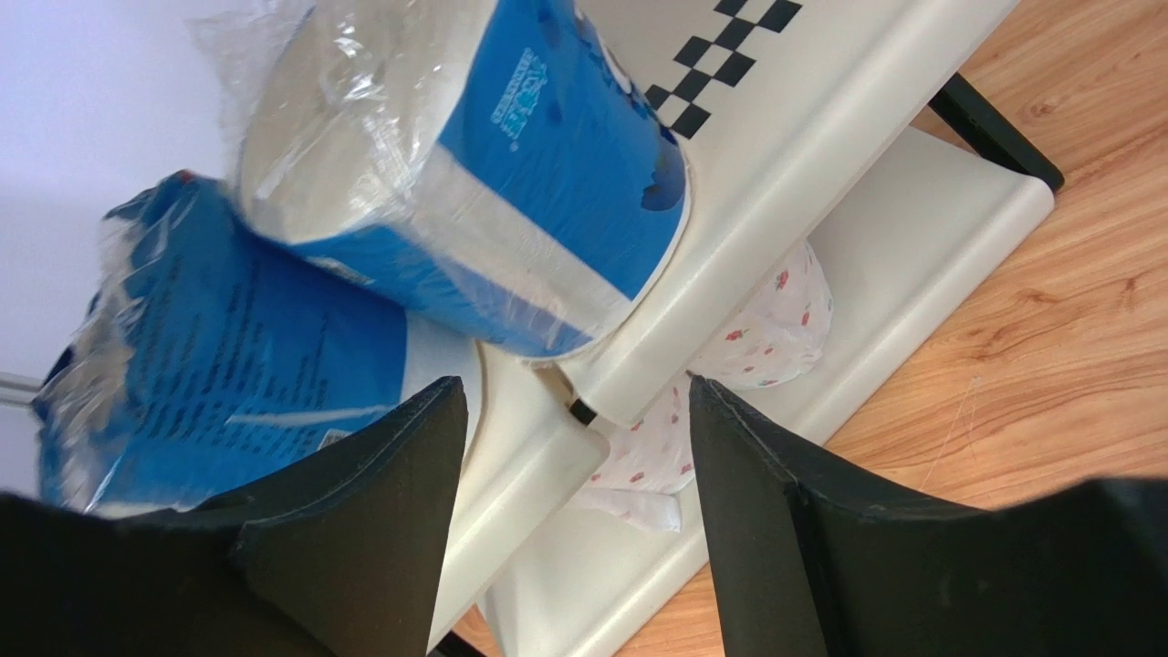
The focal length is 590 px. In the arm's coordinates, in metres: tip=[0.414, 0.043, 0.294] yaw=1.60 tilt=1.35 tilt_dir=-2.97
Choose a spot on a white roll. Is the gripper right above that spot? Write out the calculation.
White roll: pixel (761, 328)
Spot straight below the gripper: (826, 510)
Offset right in the picture: about 0.008 m, ignoring height (the point only appears left of the landing spot because of the viewpoint)
Offset up in the picture: about 0.074 m
Picture right, in the arm's axes = (cos(yaw), sin(yaw)) = (cos(1.60), sin(1.60)) = (-0.029, 1.000)
Picture up, in the arm's axes = (-sin(yaw), cos(yaw)) = (-1.000, -0.029)
Move = offset right * picture right + offset up * picture up = 0.008 * (-0.029, 1.000) + 0.074 * (-1.000, -0.029) = (-0.074, 0.006) m
Goal = tip + move = (0.414, 0.043) + (-0.074, 0.006) = (0.340, 0.049) m
Distance to move = sqrt((-0.074)^2 + 0.006^2) = 0.074 m
Lined up (within 0.02 m)? 0.074 >= 0.02, so no
